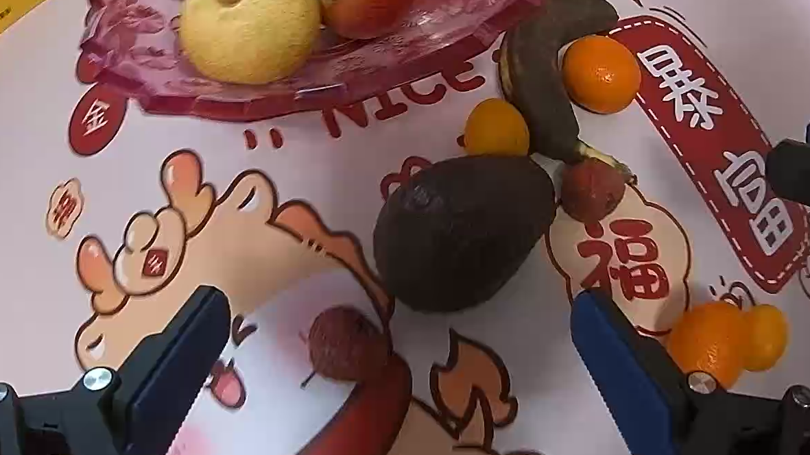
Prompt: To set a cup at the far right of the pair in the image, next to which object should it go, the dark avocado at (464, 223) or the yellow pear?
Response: The dark avocado

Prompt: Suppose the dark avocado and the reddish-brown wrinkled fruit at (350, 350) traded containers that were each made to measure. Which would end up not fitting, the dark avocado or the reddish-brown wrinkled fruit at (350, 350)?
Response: The dark avocado

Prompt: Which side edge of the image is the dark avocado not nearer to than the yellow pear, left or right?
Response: Left

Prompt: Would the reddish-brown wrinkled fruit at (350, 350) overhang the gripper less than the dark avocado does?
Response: Yes

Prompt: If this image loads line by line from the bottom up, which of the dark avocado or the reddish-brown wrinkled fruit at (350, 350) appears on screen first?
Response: The reddish-brown wrinkled fruit

